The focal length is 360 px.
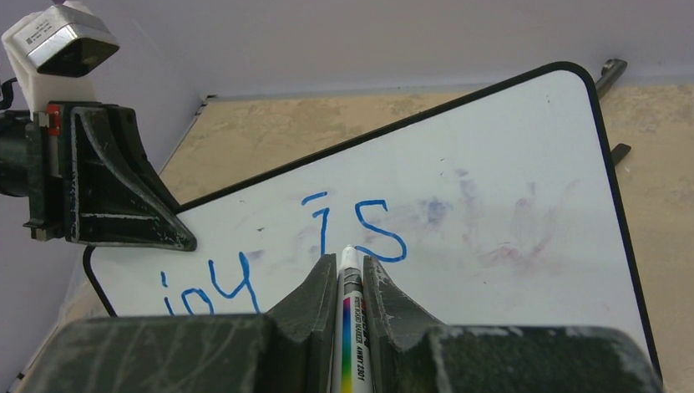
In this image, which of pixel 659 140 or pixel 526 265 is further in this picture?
pixel 659 140

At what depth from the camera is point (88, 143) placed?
0.838ft

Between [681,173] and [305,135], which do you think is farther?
[305,135]

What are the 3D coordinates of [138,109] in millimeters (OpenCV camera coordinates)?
(-449, -188, 791)

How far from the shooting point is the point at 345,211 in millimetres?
274

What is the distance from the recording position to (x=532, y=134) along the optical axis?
256mm

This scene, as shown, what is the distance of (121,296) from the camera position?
0.298 meters

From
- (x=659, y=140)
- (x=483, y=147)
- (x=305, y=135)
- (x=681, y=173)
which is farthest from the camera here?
(x=305, y=135)

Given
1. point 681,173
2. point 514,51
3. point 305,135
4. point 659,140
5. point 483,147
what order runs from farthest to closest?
point 305,135 > point 514,51 > point 659,140 > point 681,173 > point 483,147

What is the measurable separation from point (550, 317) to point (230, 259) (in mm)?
259

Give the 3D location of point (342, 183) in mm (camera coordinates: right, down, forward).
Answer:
(-3, -10, 270)

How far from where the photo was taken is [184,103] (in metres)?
0.890

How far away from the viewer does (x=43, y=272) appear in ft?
2.179

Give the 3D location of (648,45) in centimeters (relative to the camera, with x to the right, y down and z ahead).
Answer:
(39.8, -19.9, 46.6)

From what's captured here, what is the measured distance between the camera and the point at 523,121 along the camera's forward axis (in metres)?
0.254

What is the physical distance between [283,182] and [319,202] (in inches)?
1.20

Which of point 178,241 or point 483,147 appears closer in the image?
point 483,147

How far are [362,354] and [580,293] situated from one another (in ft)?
0.867

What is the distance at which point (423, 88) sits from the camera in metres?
0.630

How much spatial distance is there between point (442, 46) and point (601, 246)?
0.411m

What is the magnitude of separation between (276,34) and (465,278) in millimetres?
575

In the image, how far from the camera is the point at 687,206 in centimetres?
37.8

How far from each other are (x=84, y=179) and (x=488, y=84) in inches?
22.57
